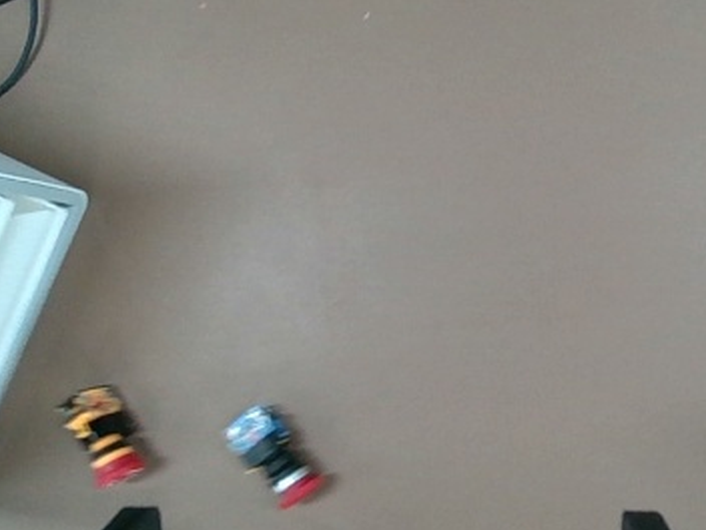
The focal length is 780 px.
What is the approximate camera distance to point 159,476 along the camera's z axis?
0.65 meters

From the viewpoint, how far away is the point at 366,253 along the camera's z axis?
2.005 ft

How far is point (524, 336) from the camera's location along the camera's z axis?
57.8 cm

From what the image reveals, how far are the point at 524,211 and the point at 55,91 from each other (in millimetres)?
407

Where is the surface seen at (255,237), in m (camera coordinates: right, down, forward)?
(-0.076, -0.022, 0.634)

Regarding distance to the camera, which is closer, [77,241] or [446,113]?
[446,113]

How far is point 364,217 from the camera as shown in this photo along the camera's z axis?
0.61 m

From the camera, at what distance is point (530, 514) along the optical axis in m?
0.57

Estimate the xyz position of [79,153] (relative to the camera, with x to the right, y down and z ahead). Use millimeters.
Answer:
(-227, -93, 676)

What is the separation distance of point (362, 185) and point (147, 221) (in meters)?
0.18

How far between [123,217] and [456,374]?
303 millimetres

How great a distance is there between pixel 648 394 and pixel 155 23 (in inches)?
19.44

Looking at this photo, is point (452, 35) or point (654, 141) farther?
point (452, 35)

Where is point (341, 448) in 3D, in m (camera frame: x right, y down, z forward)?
(-0.007, 0.143, 0.611)

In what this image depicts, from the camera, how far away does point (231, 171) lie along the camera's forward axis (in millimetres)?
642

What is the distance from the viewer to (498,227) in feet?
1.92

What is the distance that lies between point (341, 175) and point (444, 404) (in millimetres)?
195

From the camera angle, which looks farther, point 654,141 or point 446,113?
point 446,113

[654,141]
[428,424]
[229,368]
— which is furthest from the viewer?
[229,368]

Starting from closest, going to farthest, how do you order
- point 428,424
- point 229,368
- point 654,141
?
point 654,141 < point 428,424 < point 229,368

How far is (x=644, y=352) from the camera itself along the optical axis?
55.5 centimetres

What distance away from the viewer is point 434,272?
597 millimetres

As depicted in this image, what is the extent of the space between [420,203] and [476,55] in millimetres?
123
